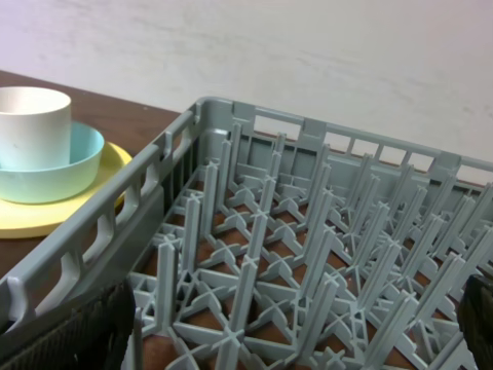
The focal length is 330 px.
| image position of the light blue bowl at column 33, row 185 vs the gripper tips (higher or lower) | Higher. |
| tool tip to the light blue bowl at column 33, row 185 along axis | 20.0cm. |
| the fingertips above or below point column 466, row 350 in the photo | Above. |
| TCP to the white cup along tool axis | 21.8cm. |
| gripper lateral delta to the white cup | 25.3cm to the left. |
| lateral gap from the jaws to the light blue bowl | 23.8cm to the left. |
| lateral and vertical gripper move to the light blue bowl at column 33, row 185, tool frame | 23.8cm to the left, 5.6cm down. |
